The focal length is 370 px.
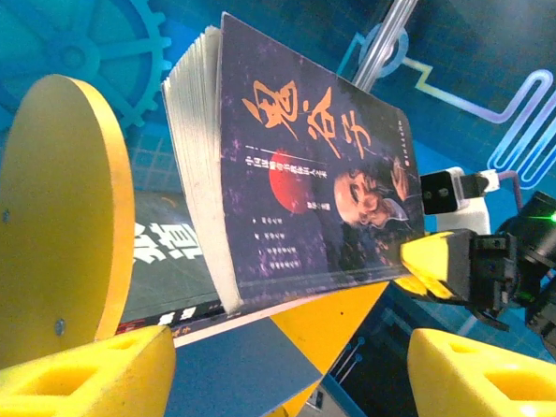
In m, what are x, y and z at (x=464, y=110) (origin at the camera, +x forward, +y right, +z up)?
(0.736, 0.383, 0.200)

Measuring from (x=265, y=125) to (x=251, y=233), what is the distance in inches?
2.39

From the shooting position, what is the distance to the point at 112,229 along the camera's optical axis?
19.3 centimetres

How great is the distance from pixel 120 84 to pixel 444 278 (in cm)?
53.2

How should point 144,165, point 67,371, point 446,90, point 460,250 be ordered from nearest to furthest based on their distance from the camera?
point 67,371 → point 460,250 → point 144,165 → point 446,90

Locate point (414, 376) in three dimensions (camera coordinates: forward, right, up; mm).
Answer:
(89, 34, -42)

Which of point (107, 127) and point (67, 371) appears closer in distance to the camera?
point (67, 371)

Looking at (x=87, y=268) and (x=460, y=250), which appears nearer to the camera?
(x=87, y=268)

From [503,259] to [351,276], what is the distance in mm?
153

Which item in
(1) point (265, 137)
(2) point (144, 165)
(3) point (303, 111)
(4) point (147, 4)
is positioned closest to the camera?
(1) point (265, 137)

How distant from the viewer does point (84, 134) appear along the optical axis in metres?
0.214

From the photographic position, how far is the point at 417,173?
32.1cm

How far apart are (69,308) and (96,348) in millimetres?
176

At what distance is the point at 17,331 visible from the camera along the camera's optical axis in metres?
0.286

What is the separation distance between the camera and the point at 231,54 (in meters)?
0.185

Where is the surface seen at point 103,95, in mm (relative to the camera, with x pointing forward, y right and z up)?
(562, -267, 173)

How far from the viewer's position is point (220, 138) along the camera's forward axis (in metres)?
0.178

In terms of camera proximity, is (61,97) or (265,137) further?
(61,97)

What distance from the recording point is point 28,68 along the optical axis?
485 millimetres

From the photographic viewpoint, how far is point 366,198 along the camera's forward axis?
0.259 meters

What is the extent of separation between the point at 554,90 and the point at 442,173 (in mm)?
484

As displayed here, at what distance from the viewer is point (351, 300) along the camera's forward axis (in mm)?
651

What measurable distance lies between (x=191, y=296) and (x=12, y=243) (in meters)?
0.157
